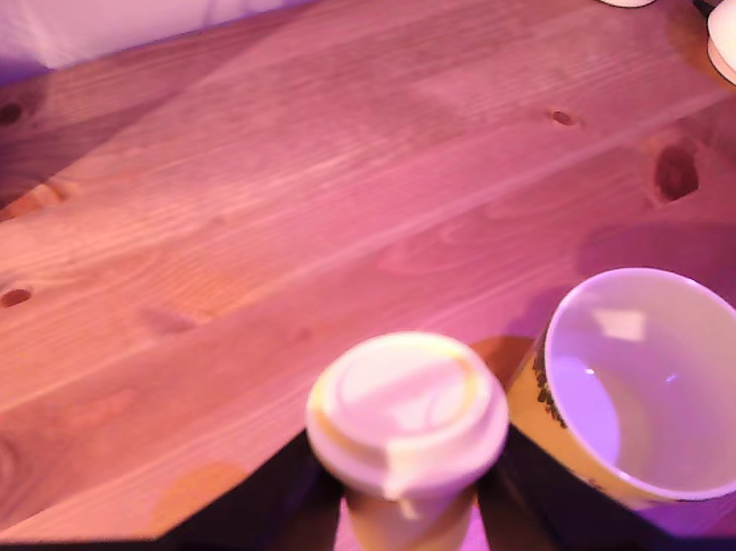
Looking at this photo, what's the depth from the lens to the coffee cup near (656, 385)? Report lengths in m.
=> Estimated at 0.256 m.
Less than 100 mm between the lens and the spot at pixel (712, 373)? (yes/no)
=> No.
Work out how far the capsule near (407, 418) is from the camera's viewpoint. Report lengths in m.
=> Around 0.093 m.
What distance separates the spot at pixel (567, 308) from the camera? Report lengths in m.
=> It's 0.217 m away.
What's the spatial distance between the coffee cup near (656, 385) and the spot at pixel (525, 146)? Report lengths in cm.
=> ~15.9 cm
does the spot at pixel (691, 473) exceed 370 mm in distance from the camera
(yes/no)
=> No.
